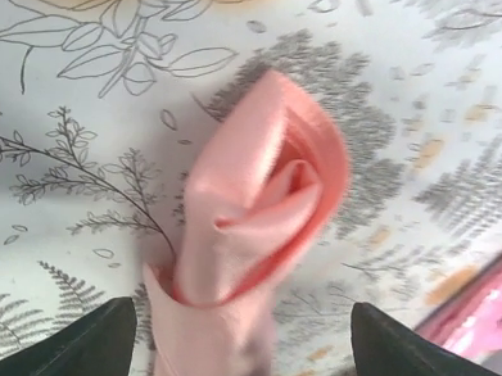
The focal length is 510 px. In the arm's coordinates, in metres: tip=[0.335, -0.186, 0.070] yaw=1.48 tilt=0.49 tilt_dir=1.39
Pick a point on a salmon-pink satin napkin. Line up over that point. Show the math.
Salmon-pink satin napkin: at (265, 186)
Where the gripper would land: (220, 276)
Gap right in the image ≈ 0.022 m
Gap up in the image ≈ 0.018 m
Image right, in the arm's axes = (cos(yaw), sin(yaw)) = (cos(1.48), sin(1.48)) = (0.091, 0.996)
Image up, in the arm's axes = (-sin(yaw), cos(yaw)) = (-0.996, 0.091)
Move = gap right · image right + gap up · image up = 0.022 · (0.091, 0.996) + 0.018 · (-0.996, 0.091) = (-0.016, 0.024) m
Target = tip + move = (0.335, -0.186) + (-0.016, 0.024) = (0.319, -0.162) m
Distance to move = √((-0.016)² + 0.024²) = 0.029 m
Lined up before moving (within 0.02 m)? 0.029 ≥ 0.02, so no
